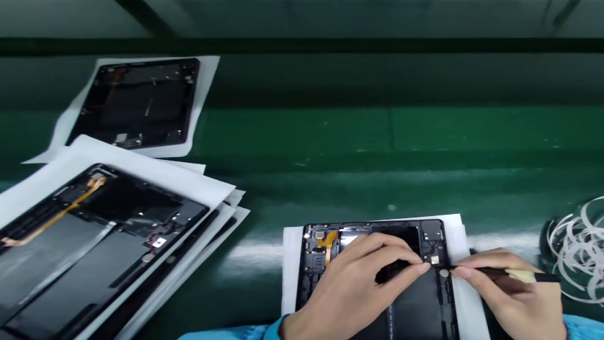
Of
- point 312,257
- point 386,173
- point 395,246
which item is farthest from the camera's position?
point 386,173

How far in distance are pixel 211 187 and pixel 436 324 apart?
305 millimetres

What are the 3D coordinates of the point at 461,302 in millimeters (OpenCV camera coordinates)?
(144, 173, 166)

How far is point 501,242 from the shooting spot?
19.0cm

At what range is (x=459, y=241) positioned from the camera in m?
0.194

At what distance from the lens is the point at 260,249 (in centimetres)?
29.9

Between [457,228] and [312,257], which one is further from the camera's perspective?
[312,257]

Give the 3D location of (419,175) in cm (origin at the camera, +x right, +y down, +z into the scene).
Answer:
(14.7, 0.6, 27.0)

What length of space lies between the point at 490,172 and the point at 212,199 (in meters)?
0.337

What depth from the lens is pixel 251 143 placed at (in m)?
0.400

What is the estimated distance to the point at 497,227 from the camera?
0.199 meters

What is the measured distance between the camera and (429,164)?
0.274 meters

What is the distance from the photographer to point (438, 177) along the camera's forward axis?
0.258m

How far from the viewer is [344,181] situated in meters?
0.307

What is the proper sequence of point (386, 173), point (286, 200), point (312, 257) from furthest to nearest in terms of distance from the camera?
point (286, 200) → point (386, 173) → point (312, 257)

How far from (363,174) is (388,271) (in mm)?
162

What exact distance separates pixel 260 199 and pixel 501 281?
1.029 feet

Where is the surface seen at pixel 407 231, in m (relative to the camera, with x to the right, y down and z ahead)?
(0.108, 0.089, 0.220)

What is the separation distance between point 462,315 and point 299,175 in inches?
11.40

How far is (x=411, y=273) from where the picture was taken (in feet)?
0.586

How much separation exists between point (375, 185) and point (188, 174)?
0.215 meters

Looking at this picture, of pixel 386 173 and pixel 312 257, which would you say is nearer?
pixel 312 257
